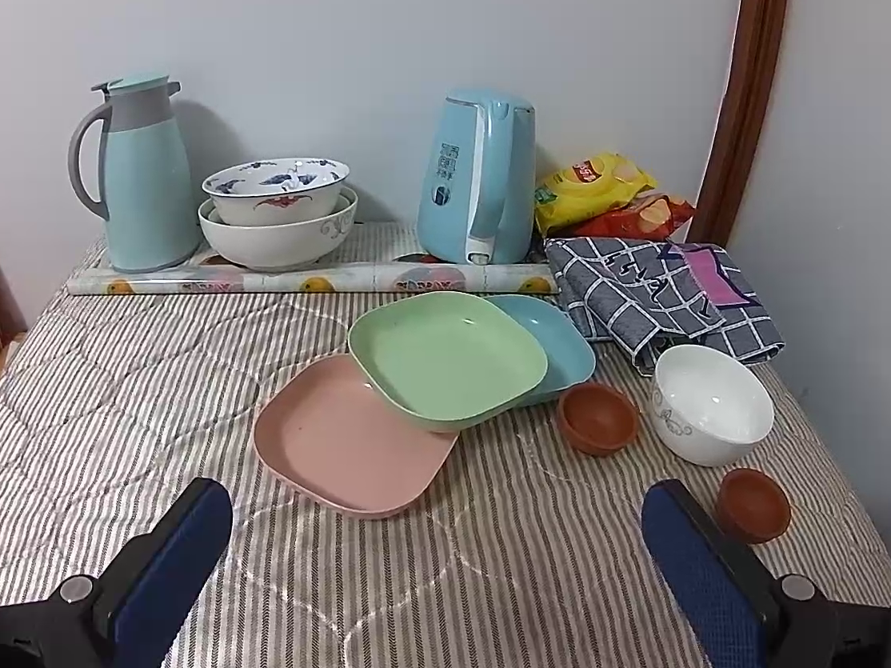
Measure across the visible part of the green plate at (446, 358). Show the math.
True span: about 13.6 cm
Opposite edges: (376, 388), (519, 323)
Span in the image = sqrt((519 - 376)^2 + (388 - 323)^2) = 157 px
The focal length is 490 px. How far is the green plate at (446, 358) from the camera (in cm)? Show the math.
Depth = focal length * true span / span in the image = 490 * 13.6 / 157 = 42.4 cm
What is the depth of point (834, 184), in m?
0.482
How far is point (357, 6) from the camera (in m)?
0.520
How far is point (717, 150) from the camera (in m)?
0.680
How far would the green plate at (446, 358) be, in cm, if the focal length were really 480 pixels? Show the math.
Depth = focal length * true span / span in the image = 480 * 13.6 / 157 = 41.6 cm
